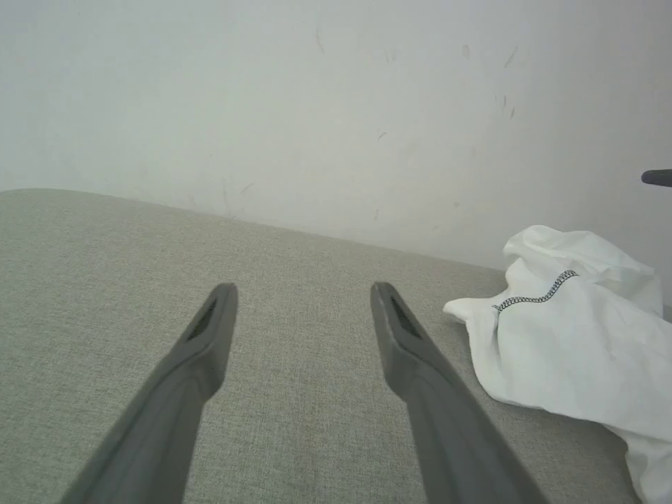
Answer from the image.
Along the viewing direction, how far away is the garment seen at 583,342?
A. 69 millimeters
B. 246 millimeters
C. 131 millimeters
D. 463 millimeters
B.
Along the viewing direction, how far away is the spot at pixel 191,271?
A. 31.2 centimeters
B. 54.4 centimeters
A.
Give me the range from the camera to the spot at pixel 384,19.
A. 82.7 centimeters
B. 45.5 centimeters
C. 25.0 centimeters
B.
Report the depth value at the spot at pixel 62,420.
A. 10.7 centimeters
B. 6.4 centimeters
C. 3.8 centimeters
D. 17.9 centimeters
D.
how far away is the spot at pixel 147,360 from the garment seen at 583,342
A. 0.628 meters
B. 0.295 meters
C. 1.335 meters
B.
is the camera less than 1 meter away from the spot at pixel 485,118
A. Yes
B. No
A.
